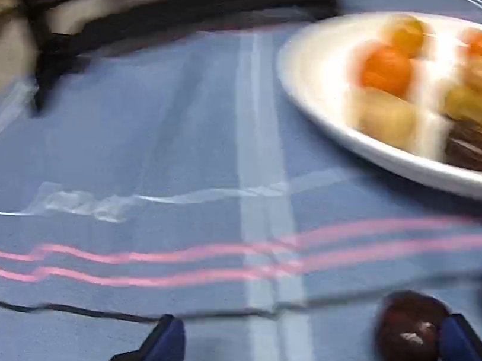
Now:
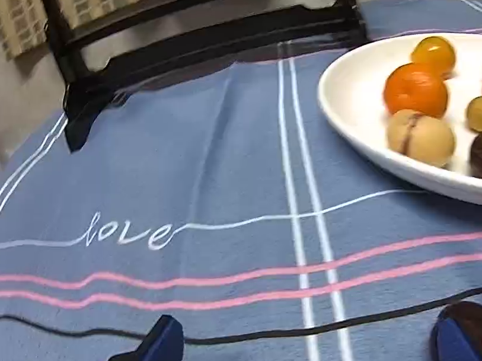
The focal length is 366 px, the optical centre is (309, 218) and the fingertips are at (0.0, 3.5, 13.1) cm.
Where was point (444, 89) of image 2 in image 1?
[413, 70]
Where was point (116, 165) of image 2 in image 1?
[75, 133]
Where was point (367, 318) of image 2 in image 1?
[322, 301]
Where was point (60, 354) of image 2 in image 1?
[12, 329]
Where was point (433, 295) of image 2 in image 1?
[390, 282]
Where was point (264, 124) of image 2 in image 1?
[224, 95]
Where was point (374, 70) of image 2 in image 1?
[342, 46]
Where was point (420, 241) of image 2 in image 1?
[379, 225]
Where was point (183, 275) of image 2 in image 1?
[136, 250]
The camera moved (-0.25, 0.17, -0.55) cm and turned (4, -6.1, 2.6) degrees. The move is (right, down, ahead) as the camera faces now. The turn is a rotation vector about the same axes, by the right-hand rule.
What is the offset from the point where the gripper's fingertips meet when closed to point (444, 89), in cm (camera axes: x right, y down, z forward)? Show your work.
Match in image 1: (413, 70)
Lens distortion: too large to triangulate
Depth ≈ 21.6 cm
Right of the camera ≈ 8.8 cm
Down from the camera ≈ -8.4 cm
Offset = (right, down, depth) - fingertips = (8.8, -8.4, 21.6) - (0.0, 3.5, 13.1) = (8.8, -11.9, 8.5) cm
Would the fingertips close on that exact spot? no
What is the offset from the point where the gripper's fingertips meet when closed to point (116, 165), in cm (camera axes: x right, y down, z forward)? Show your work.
Match in image 1: (75, 133)
Lens distortion: too large to triangulate
Depth ≈ 27.7 cm
Right of the camera ≈ -16.4 cm
Down from the camera ≈ -4.5 cm
Offset = (right, down, depth) - fingertips = (-16.4, -4.5, 27.7) - (0.0, 3.5, 13.1) = (-16.4, -8.0, 14.6) cm
Would the fingertips close on that exact spot? no
